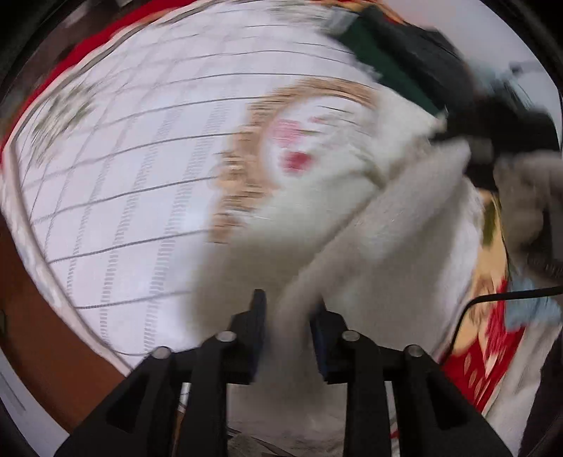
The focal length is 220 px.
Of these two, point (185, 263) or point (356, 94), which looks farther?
point (356, 94)

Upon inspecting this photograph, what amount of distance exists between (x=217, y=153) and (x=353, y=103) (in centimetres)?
20.6

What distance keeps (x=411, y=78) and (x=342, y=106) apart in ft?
0.564

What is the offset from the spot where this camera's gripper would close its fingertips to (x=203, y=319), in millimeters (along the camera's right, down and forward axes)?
(-69, 35, 38)

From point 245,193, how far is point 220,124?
0.089 meters

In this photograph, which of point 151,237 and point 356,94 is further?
point 356,94

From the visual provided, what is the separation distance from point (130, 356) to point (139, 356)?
1.2 centimetres

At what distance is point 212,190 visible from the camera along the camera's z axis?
0.633ft

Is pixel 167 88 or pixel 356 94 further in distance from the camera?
pixel 356 94

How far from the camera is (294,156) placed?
0.214 meters

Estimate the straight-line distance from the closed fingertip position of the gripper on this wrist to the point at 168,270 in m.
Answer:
0.108

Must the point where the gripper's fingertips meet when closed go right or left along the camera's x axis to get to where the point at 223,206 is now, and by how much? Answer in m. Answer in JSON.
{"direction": "left", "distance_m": 0.055}

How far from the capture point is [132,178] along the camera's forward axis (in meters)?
0.174

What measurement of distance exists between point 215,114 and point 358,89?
22.9 centimetres

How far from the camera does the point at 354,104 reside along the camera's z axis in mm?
251

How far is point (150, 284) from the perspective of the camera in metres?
0.163

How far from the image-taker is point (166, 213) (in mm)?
179

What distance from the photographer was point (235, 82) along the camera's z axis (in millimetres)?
213

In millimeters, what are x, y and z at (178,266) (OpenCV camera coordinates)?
(-92, 24, 172)

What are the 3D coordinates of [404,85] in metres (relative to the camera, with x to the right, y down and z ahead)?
(0.216, -0.273, 0.258)

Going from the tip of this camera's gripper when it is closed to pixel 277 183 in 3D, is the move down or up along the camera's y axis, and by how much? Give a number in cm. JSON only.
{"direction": "up", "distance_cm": 9.0}

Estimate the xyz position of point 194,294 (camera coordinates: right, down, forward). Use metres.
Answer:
(-0.077, 0.048, 0.171)

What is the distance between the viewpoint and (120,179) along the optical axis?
6.68 inches

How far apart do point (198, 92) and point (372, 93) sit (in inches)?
10.39

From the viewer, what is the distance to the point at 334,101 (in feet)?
0.800
